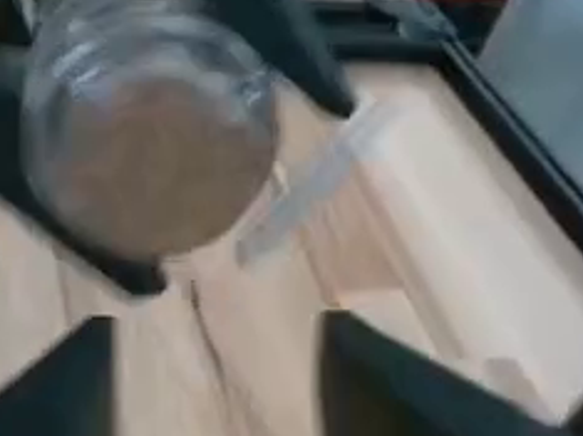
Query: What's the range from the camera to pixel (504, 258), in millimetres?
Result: The camera is 528 mm from pixel (504, 258).
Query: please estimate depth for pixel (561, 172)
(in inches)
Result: It's about 23.3 in away.
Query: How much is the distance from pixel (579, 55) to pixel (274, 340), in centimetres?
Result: Somewhere around 264.3 cm.
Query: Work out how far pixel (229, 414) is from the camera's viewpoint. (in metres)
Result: Around 0.375 m.
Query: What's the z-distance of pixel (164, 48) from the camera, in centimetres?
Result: 11.7 cm.
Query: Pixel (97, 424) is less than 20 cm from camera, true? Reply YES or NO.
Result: YES
